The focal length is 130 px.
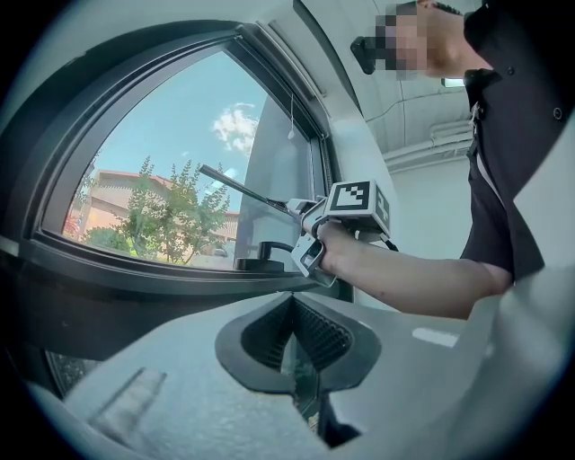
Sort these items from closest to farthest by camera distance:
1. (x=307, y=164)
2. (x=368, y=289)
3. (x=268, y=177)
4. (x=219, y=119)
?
(x=368, y=289)
(x=219, y=119)
(x=268, y=177)
(x=307, y=164)

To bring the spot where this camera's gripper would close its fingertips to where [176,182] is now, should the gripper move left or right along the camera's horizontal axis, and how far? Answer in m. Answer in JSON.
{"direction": "left", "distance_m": 0.277}

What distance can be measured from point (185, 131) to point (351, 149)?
0.756 meters

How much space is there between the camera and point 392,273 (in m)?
0.136

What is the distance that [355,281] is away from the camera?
0.525 feet

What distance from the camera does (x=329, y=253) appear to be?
0.185 meters

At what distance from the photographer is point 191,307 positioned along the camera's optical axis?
0.120 m

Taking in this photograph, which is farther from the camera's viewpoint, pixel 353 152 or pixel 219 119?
pixel 353 152

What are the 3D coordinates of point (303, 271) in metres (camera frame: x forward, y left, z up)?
(0.188, -0.018, -0.065)

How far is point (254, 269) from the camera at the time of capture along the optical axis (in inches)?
9.33

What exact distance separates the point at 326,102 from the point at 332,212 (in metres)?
1.269

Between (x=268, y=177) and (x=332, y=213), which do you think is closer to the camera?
(x=332, y=213)

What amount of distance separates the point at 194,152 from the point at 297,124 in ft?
1.928

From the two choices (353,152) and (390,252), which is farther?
(353,152)

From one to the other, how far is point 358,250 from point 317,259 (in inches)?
2.32

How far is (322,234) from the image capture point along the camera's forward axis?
0.631 ft

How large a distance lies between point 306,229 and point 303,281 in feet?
0.481

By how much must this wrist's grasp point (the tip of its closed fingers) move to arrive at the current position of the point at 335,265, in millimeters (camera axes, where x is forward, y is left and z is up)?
(66, -53, 0)

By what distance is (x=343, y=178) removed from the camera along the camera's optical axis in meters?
0.645

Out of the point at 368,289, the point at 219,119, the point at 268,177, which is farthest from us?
the point at 268,177

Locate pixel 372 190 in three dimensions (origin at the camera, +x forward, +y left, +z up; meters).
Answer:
(0.158, -0.107, 0.048)

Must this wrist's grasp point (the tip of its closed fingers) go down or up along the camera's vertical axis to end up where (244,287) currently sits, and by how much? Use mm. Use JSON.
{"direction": "down", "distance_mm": 30}

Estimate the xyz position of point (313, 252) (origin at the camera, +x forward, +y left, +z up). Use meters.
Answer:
(0.198, -0.034, -0.039)

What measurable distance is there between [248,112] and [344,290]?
796mm

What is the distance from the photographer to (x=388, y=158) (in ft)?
5.182

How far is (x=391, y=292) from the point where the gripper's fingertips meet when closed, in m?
0.119

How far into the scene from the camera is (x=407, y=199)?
157.0 centimetres
